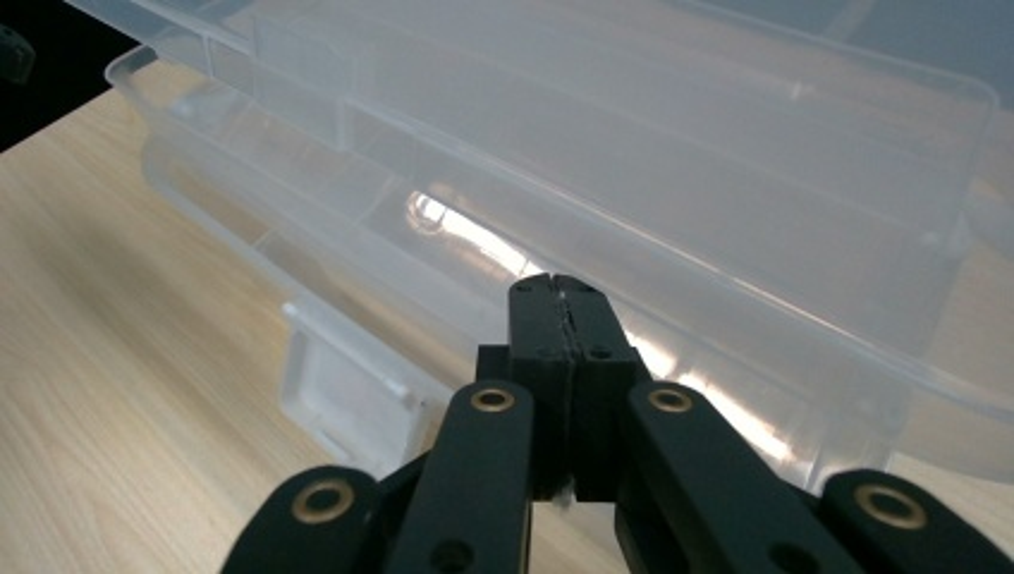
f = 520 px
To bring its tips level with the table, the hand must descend 16.2 centimetres.
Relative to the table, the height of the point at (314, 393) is 6.4 centimetres.
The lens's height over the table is 26.1 centimetres.
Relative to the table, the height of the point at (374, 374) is 8.9 centimetres.
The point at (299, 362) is 7.3 centimetres above the table.
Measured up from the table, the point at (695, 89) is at 0.0 centimetres.
